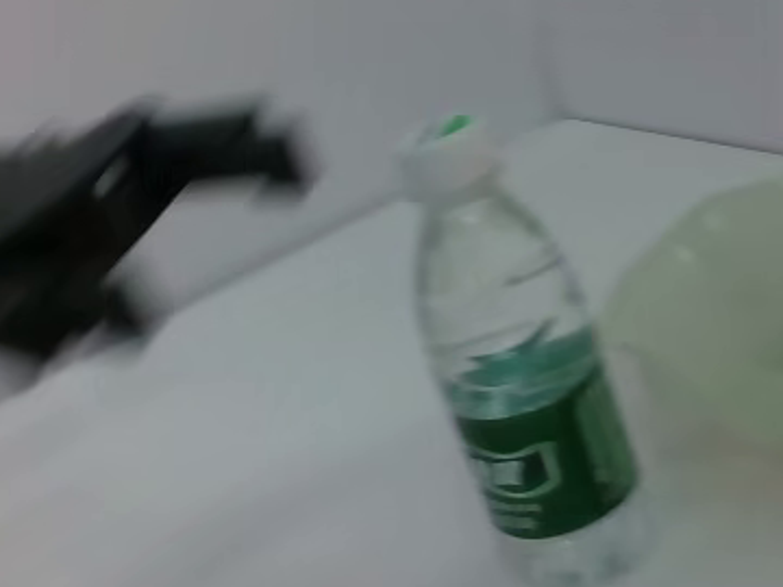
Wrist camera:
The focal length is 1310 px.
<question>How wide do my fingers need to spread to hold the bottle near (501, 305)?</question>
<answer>5.7 cm.</answer>
